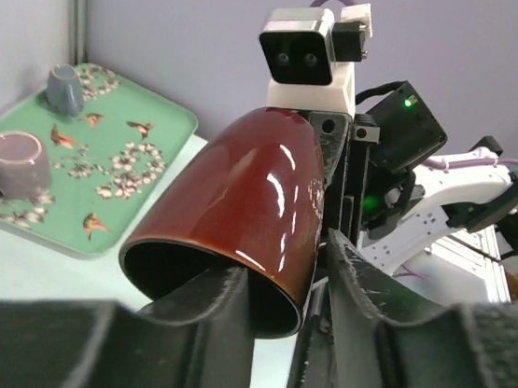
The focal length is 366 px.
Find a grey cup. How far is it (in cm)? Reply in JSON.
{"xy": [64, 87], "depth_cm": 71.8}
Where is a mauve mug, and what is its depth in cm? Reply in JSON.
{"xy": [19, 163], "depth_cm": 57.3}
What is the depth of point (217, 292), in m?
0.08
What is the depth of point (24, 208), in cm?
62.1
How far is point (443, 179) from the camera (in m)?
0.41
